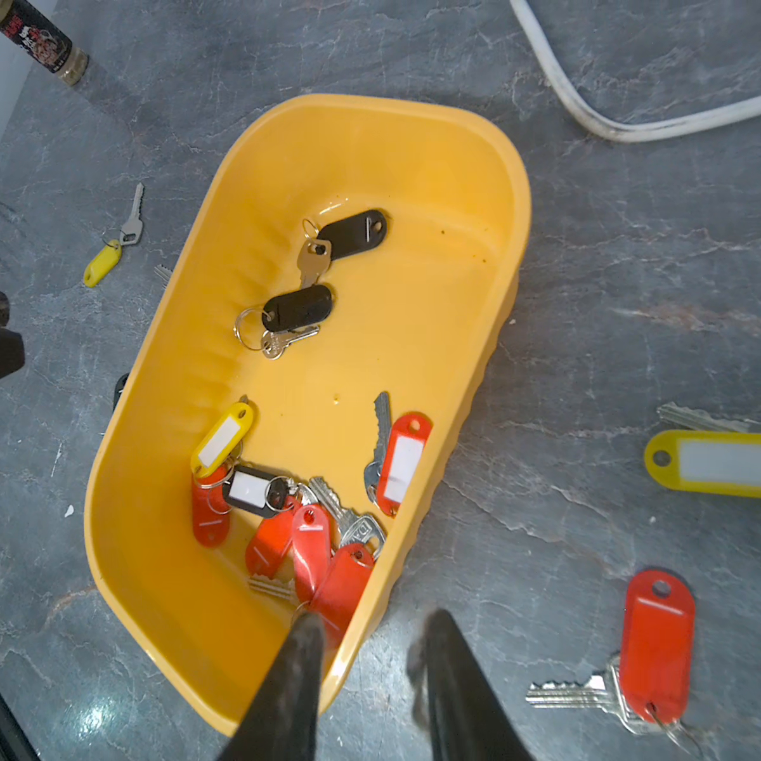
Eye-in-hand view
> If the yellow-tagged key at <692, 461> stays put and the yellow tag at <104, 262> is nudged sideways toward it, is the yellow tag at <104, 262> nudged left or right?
right
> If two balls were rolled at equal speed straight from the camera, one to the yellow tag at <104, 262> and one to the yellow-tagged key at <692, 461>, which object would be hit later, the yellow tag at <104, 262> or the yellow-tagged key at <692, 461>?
the yellow tag
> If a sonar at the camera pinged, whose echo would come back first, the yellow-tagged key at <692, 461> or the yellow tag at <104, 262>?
the yellow-tagged key
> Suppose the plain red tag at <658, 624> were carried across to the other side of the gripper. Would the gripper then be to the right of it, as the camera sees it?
yes
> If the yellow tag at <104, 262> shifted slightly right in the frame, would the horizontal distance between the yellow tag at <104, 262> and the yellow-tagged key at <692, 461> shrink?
yes
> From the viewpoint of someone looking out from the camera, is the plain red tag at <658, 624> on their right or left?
right
